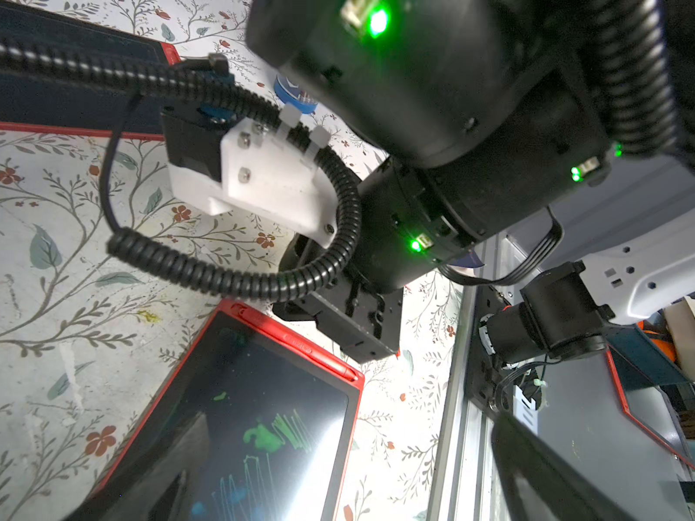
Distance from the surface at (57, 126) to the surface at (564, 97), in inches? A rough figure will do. About 13 in.
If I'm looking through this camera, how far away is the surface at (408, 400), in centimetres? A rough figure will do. 29 cm.
